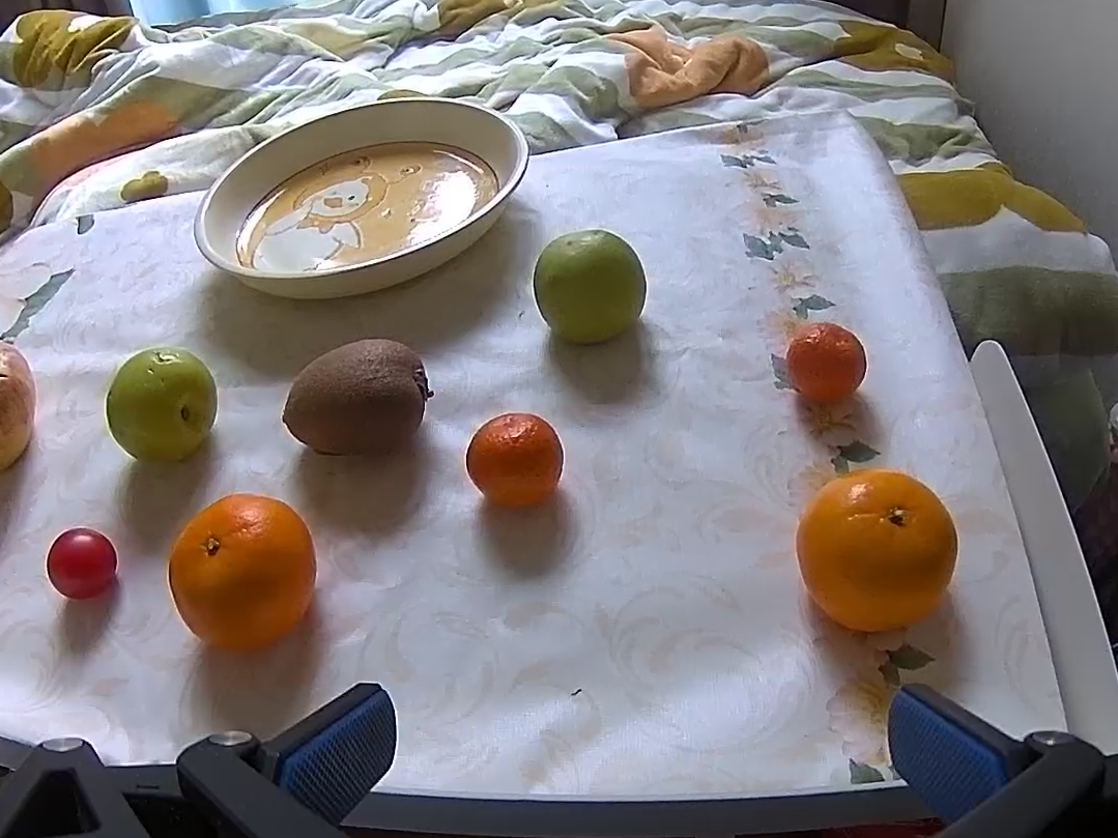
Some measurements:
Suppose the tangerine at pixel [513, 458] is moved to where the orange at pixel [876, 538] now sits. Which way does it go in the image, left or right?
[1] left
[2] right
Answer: [2] right
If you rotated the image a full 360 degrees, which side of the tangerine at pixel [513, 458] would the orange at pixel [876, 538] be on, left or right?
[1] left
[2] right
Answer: [2] right
